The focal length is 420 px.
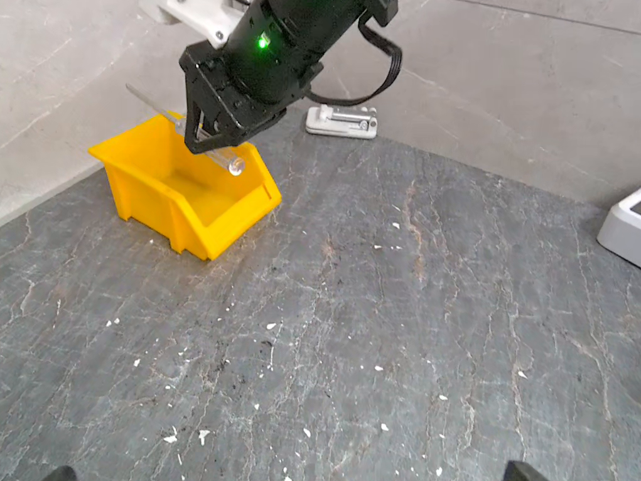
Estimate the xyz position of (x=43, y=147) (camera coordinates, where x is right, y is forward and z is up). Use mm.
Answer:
(-365, 534, 114)

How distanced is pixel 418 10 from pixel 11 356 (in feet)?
2.09

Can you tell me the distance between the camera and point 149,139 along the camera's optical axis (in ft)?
1.72

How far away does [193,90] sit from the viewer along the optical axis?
1.043 ft

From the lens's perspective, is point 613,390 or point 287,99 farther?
point 613,390

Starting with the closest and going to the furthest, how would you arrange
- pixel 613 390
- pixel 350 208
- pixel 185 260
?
pixel 613 390, pixel 185 260, pixel 350 208

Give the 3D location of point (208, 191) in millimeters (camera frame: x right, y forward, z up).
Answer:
(-143, 526, 57)

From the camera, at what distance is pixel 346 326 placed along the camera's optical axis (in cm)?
41.6

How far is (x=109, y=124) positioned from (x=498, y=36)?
22.12 inches

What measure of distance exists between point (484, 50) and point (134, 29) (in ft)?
1.64

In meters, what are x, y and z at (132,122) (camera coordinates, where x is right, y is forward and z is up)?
(-0.301, 0.656, 0.173)

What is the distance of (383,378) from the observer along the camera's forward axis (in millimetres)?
375

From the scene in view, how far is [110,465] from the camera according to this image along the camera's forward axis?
0.989ft

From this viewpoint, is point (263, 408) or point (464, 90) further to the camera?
point (464, 90)

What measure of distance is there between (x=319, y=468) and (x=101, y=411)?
183 mm

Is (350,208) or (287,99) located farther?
(350,208)

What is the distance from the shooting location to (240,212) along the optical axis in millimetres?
479

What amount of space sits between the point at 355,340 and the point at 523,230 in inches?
10.94

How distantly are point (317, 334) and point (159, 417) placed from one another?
0.16m

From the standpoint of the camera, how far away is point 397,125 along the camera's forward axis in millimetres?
721

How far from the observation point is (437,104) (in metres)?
0.67

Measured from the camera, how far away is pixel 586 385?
38.7cm

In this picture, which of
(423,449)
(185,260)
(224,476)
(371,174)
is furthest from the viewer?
(371,174)
